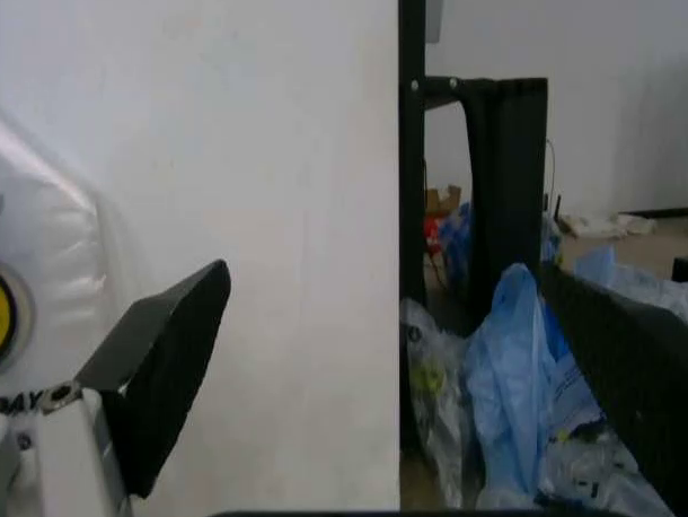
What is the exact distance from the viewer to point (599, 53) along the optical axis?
2.072m

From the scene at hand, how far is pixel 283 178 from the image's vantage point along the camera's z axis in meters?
0.416

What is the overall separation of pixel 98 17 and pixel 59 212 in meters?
0.152

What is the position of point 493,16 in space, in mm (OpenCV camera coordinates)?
(832, -1009, 2024)

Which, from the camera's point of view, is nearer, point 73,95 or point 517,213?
point 73,95

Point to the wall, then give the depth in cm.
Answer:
(270, 161), 41.0 cm

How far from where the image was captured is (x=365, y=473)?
0.504 meters

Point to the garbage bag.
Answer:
(33,286)

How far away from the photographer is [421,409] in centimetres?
69.9

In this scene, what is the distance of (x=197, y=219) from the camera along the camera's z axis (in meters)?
0.404

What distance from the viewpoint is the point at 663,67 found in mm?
2112

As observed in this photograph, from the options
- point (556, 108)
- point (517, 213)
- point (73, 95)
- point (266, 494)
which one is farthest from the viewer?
point (556, 108)

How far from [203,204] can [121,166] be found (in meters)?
0.087

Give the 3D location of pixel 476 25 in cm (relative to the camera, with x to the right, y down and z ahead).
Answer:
(73.6, -97.0, 202.2)

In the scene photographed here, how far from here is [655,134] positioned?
86.11 inches

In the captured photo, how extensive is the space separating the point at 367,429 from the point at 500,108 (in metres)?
0.589

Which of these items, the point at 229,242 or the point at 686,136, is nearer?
the point at 229,242

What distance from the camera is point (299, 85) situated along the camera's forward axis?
1.309ft

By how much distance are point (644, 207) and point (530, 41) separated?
1.066 meters
